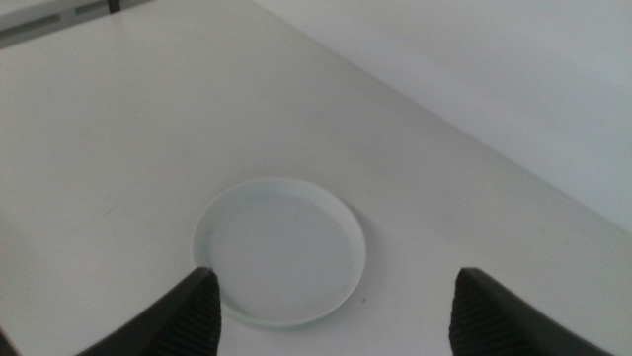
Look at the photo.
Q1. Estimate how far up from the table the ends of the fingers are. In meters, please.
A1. The drop is 0.332 m.

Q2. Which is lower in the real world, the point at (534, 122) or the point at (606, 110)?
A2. The point at (534, 122) is lower.

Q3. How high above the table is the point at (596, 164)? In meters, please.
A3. It's 0.067 m up.

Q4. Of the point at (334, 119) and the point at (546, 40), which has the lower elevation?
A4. It's the point at (334, 119).

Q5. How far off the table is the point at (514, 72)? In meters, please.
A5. Its height is 0.126 m.

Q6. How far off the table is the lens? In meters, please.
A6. The camera is at 0.440 m.

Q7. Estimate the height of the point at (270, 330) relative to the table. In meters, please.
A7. Its height is 0.000 m.

